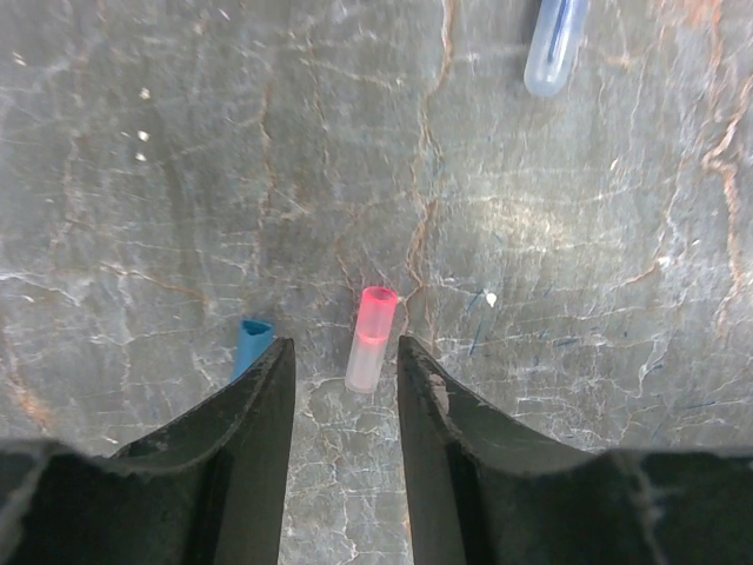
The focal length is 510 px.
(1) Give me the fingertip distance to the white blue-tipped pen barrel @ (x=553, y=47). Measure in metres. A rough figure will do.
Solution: 0.10
